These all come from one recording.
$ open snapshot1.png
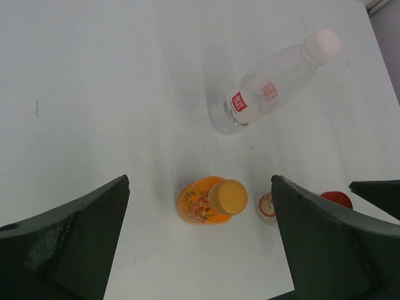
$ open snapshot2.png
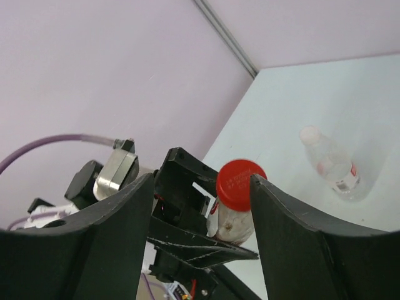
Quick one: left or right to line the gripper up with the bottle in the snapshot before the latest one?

Right.

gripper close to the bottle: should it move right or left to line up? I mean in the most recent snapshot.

Right.

